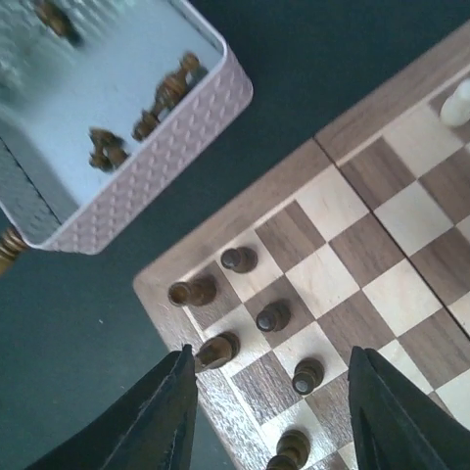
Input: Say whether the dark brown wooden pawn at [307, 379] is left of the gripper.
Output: No
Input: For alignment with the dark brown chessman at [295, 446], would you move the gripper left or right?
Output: Right
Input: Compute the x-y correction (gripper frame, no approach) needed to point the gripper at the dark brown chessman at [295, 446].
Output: 1.3 cm to the right / 10.9 cm down
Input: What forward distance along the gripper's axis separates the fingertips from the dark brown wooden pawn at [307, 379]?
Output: 6.3 cm
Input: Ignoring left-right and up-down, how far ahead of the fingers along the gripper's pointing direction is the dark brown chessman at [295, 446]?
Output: 5.6 cm
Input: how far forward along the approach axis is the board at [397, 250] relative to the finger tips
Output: 10.8 cm
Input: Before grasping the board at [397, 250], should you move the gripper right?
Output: Yes
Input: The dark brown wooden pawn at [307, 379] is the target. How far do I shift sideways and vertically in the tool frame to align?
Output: 1.8 cm to the right / 7.0 cm down
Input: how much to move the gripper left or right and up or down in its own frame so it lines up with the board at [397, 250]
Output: 6.7 cm to the right / 2.3 cm down
